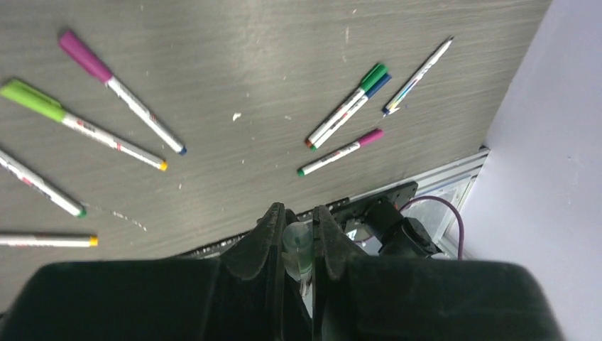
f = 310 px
**Question:** Camera distance of the spot at pixel (x=44, y=102)? I need it in millimeters. Return JSON.
**Answer:** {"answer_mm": 243}

**Question:** Tell me the distance from the viewpoint to the spot at pixel (x=72, y=94). I need it in millimeters. Return JSON.
**Answer:** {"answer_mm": 255}

**Question:** The spot at pixel (x=510, y=46) and the spot at pixel (x=213, y=55): distance? I need it in millimeters. Return JSON.
**Answer:** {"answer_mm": 474}

**Question:** Along the viewing direction, how far away is the spot at pixel (x=213, y=55)? I need it in millimeters. Return JSON.
**Answer:** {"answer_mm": 290}

**Question:** Please report the distance between the lens and the spot at pixel (x=103, y=198). I need it in millimeters. Return JSON.
**Answer:** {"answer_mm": 324}

**Question:** At what distance from the camera does the spot at pixel (x=407, y=151) appear? I need it in millimeters. Return JSON.
**Answer:** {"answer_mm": 531}

**Question:** What's the length of the vector from the spot at pixel (x=44, y=102) to the spot at pixel (x=103, y=198)? I need it in millimeters. Return JSON.
**Answer:** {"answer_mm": 116}

**Question:** how much further is the spot at pixel (x=510, y=46) than the spot at pixel (x=45, y=109) from the cam
I need it in millimeters. Return JSON.
**Answer:** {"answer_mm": 244}

